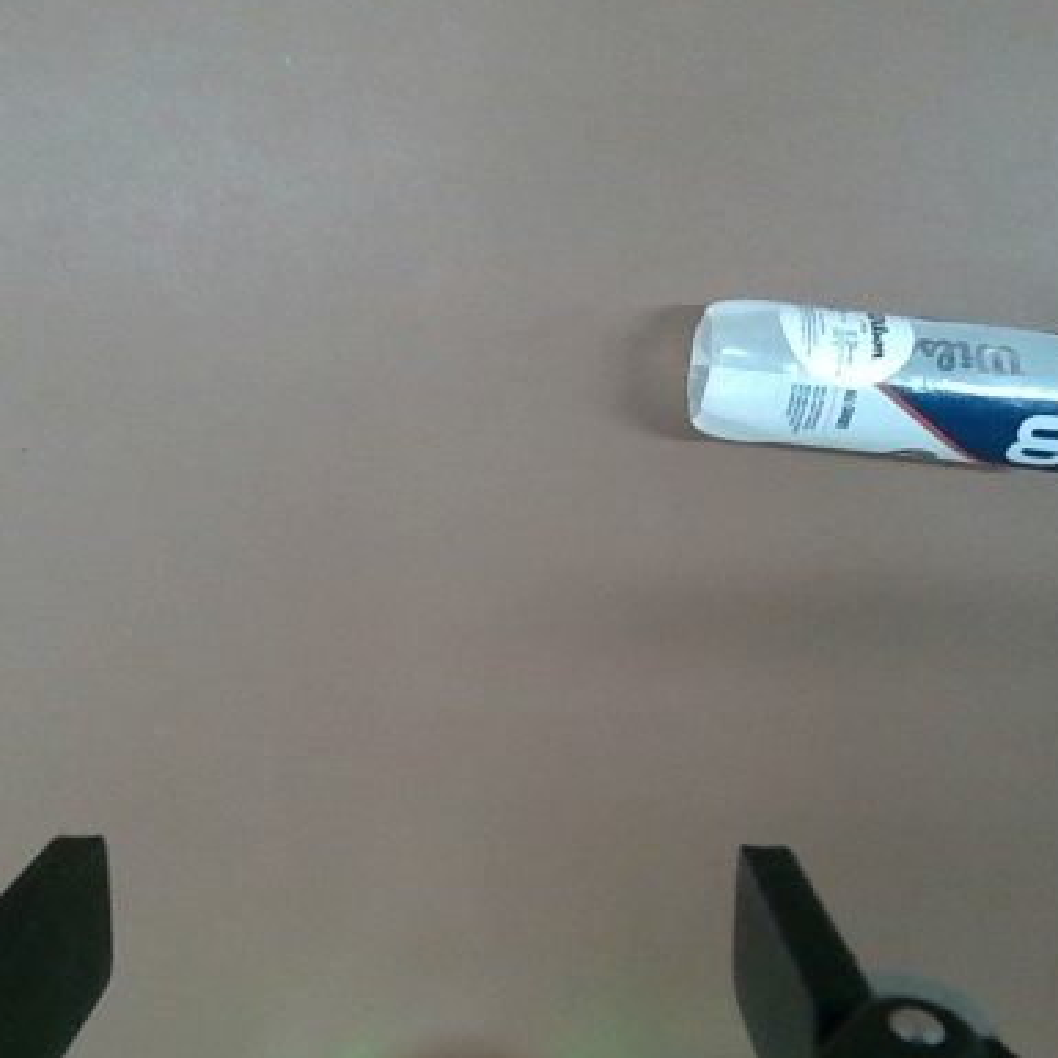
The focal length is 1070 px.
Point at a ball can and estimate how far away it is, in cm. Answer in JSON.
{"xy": [905, 388], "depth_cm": 53.9}
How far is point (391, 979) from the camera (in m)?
0.697
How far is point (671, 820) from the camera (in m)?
0.669
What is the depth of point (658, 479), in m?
0.626
